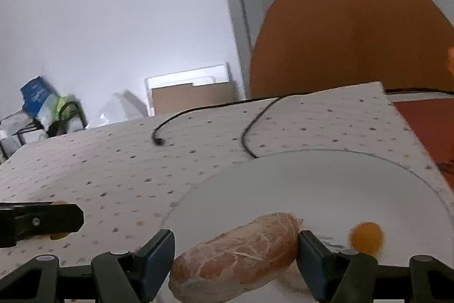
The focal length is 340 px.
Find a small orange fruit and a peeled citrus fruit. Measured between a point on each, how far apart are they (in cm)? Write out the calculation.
Small orange fruit: pixel (365, 237), depth ≈ 21.5 cm
Peeled citrus fruit: pixel (234, 264), depth ≈ 11.5 cm
Offset across the image ≈ 8.9 cm
Depth offset = 21.5 − 11.5 = 10.0 cm
Total distance = √(offset across the image² + depth offset²) = √(8.9² + 10.0²) = 13.4 cm
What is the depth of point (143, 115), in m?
1.747
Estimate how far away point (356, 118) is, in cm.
42.3
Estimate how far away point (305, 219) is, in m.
0.267
